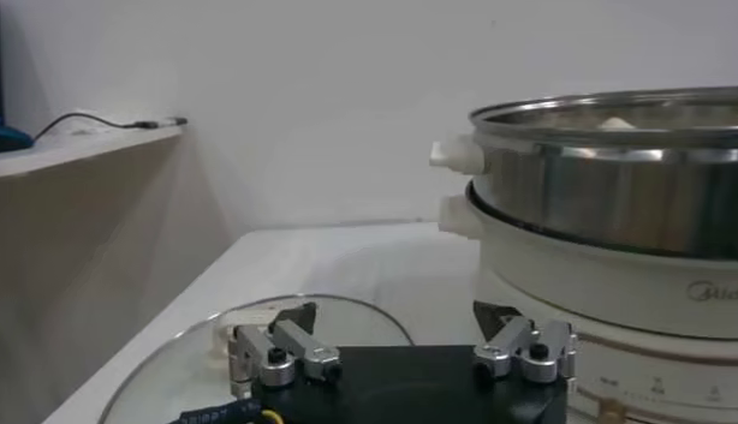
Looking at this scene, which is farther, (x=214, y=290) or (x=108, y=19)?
(x=108, y=19)

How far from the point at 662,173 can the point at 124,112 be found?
0.846 meters

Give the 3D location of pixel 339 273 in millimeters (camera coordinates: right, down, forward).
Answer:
(-43, 90, 582)

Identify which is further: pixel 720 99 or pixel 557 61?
pixel 557 61

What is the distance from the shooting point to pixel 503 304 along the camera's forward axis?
34.0 cm

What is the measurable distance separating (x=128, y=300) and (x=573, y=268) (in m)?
0.952

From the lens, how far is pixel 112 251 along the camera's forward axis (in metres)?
0.862

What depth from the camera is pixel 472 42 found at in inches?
25.09

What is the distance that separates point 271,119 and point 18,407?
1105mm

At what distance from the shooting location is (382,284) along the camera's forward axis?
53.8 cm

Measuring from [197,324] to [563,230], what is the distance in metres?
0.422

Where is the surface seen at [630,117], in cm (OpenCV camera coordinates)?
(29.6, -10.7, 44.5)

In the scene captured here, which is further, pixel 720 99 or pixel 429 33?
pixel 429 33

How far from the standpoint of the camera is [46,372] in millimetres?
1016

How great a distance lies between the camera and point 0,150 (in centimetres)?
50.2

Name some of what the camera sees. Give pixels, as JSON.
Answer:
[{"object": "glass lid", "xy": [349, 316]}]

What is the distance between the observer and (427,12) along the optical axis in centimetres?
63.3

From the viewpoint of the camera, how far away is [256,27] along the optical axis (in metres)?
0.675
